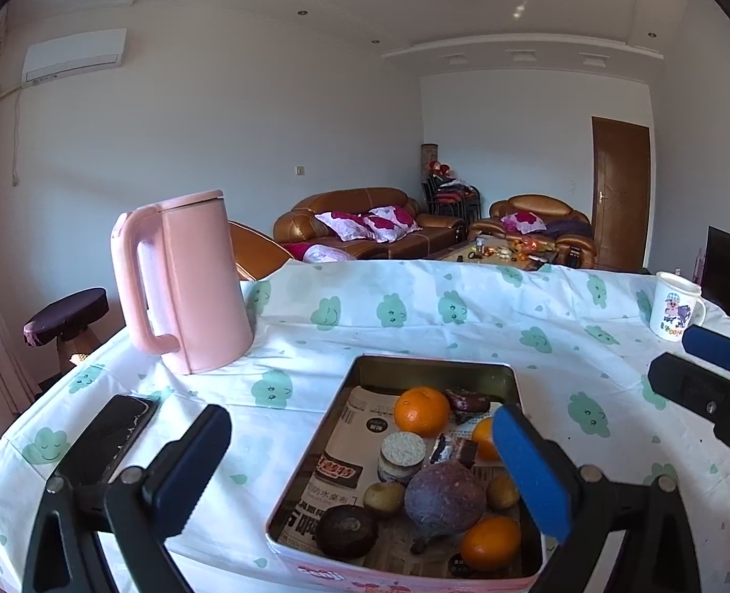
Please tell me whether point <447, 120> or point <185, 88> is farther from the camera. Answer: point <447, 120>
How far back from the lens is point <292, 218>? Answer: 267 cm
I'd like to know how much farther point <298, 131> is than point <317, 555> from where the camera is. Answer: 261 cm
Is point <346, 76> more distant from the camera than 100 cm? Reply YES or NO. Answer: YES
